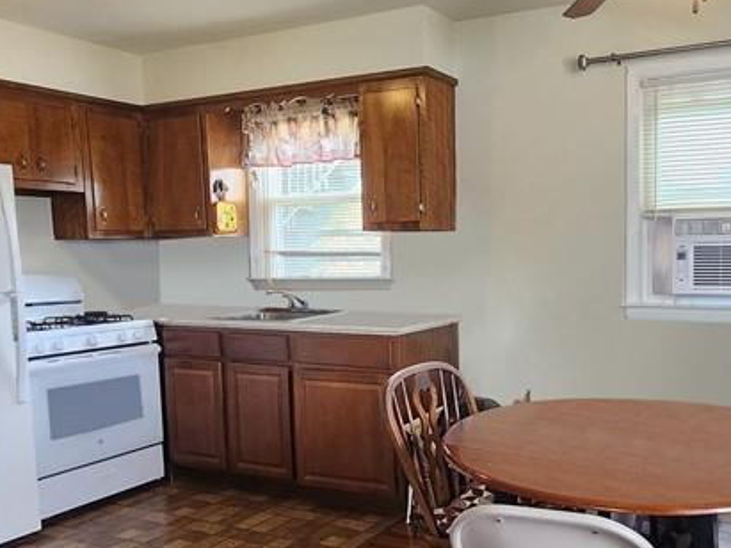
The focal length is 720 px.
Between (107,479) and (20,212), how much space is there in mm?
1512

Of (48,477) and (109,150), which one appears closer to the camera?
(48,477)

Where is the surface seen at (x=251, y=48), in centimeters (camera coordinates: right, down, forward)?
(-55, -119, 415)

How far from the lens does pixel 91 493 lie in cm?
376

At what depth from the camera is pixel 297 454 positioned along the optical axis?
370 centimetres

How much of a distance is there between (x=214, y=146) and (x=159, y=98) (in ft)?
1.65

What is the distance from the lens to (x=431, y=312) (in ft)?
12.7

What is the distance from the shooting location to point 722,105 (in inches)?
119

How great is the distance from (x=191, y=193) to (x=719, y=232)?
2921 mm

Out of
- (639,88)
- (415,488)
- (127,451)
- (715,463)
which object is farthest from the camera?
(127,451)

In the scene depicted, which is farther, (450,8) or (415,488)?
(450,8)

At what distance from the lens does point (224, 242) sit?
182 inches

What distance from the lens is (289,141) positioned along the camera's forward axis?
13.5 ft

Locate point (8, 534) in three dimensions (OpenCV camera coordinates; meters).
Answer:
(-1.46, 1.13, 3.32)

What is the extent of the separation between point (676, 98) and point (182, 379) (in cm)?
291

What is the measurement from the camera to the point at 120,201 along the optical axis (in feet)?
14.6

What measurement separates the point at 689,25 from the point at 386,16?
1.43m

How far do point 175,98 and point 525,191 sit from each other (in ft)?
7.10

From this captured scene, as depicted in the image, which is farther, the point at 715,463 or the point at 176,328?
the point at 176,328

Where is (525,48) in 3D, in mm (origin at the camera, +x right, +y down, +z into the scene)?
(816, -1086, 3506)

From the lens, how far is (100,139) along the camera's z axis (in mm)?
4371

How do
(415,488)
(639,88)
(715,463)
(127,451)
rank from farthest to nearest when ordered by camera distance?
(127,451)
(639,88)
(415,488)
(715,463)

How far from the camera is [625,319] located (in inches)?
128
